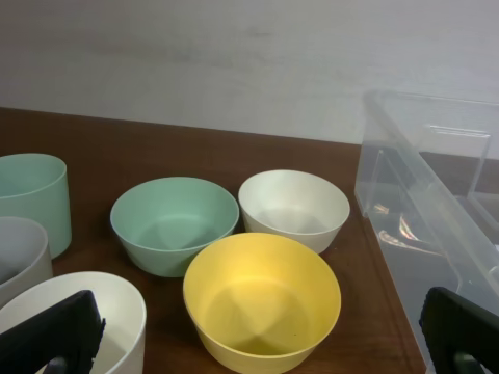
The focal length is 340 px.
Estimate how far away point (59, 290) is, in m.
0.20
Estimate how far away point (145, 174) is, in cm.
46.6
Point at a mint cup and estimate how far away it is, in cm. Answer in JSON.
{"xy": [12, 186], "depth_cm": 31.2}
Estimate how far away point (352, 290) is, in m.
0.32
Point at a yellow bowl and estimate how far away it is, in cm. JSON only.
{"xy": [260, 284], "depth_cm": 30.7}
